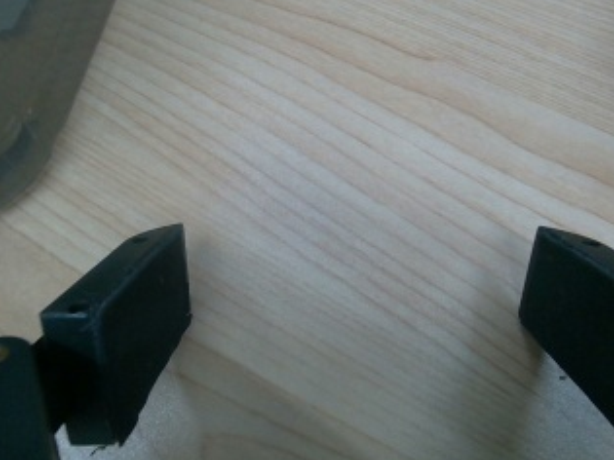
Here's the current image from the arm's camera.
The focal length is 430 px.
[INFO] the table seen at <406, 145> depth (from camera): 0.124 m.
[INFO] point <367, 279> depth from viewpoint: 0.104 m.
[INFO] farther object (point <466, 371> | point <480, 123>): Point <480, 123>.
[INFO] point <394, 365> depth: 0.095 m.
